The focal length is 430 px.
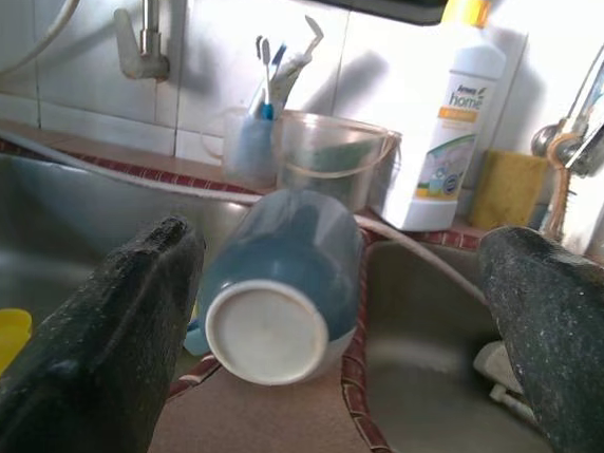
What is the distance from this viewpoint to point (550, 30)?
441 mm

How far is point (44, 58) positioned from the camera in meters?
0.522

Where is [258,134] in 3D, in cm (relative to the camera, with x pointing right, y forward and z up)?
(-4.7, 45.7, 9.9)

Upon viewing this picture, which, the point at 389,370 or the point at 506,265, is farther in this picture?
the point at 389,370

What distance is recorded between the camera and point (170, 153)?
54.6cm

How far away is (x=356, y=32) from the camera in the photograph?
0.468 m

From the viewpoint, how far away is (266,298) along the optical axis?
18.9 cm

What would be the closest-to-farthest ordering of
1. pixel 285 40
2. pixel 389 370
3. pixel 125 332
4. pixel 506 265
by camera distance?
pixel 125 332 < pixel 506 265 < pixel 285 40 < pixel 389 370

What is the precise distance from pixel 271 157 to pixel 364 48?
0.531ft

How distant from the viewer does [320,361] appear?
0.637 feet

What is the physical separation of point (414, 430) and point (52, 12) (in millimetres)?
611

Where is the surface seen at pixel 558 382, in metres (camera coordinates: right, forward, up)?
(0.044, 0.073, -0.027)

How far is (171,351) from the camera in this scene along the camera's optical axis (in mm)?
81

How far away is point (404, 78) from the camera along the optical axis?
1.433 feet

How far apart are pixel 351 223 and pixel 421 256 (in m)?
0.203

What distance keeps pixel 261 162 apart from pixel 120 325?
1.375ft

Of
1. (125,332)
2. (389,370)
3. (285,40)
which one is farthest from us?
(389,370)

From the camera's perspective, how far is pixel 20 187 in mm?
487

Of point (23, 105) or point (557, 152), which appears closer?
point (557, 152)

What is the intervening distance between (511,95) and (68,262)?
54.8 centimetres

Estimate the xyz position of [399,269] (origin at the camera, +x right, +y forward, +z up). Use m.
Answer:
(0.103, 0.449, -0.046)

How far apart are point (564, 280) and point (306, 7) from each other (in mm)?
467

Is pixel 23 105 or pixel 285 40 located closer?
pixel 285 40
